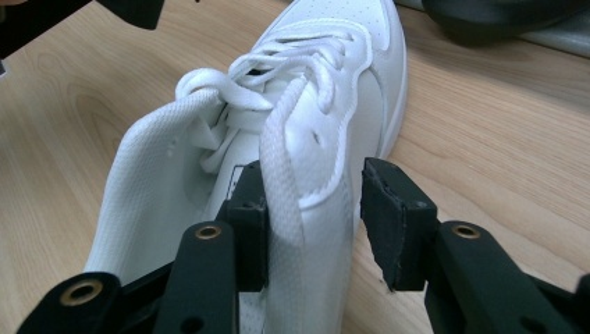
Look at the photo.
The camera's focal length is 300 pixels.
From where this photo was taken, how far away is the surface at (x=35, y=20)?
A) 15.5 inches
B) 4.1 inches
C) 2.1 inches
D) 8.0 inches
A) 15.5 inches
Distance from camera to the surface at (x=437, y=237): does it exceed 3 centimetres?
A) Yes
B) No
A) Yes
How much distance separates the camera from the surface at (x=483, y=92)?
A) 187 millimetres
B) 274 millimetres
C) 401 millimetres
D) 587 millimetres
A) 187 millimetres
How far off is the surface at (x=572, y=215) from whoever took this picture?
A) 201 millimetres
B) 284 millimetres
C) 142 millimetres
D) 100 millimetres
C) 142 millimetres
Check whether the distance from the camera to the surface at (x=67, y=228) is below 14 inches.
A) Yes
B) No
A) Yes
